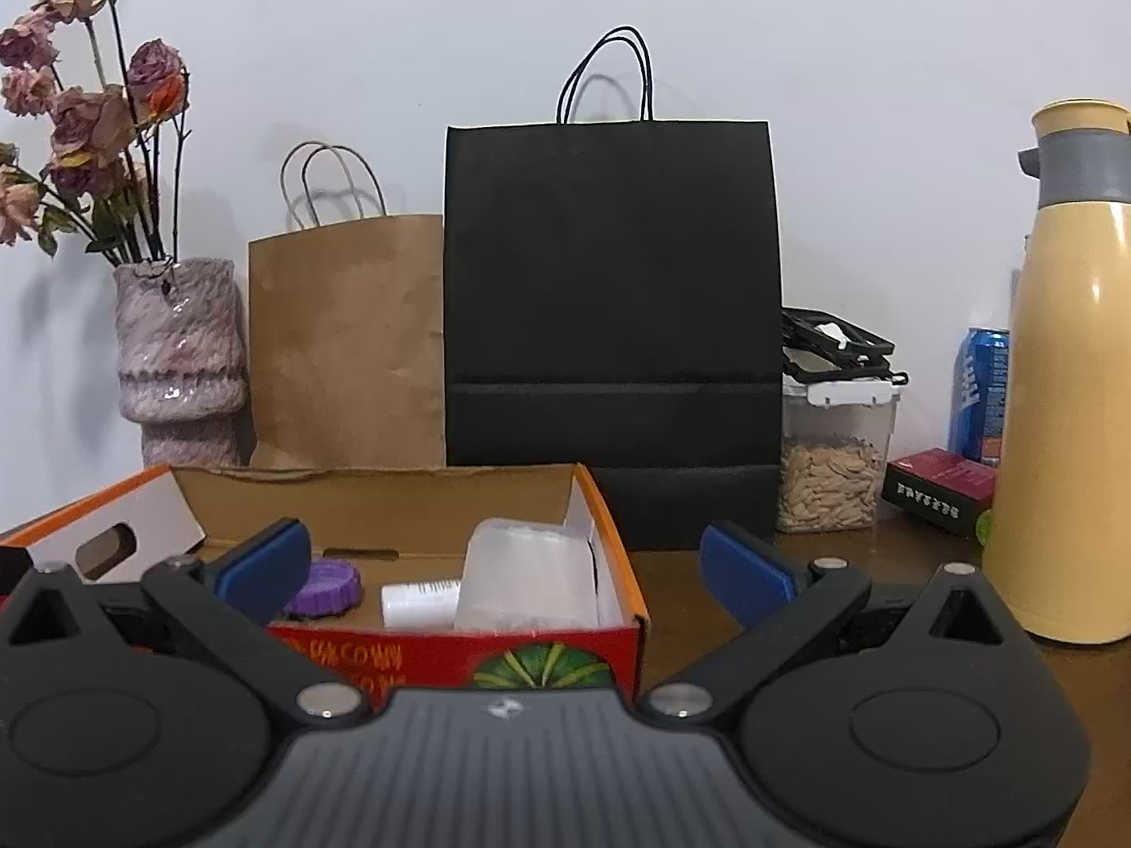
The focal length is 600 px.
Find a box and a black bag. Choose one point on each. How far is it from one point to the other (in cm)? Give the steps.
Box: at (941, 486), depth: about 40.7 cm
Black bag: at (615, 301), depth: about 43.0 cm
Gap across the image: about 32.6 cm
Depth gap = 43.0 - 40.7 = 2.3 cm
Distance = sqrt(gap across the image^2 + depth gap^2) = sqrt(32.6^2 + 2.3^2) = 32.7 cm
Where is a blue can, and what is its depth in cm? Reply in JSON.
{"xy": [981, 388], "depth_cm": 45.4}
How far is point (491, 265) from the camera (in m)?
0.442
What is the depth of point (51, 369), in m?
0.647
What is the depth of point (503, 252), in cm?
44.1
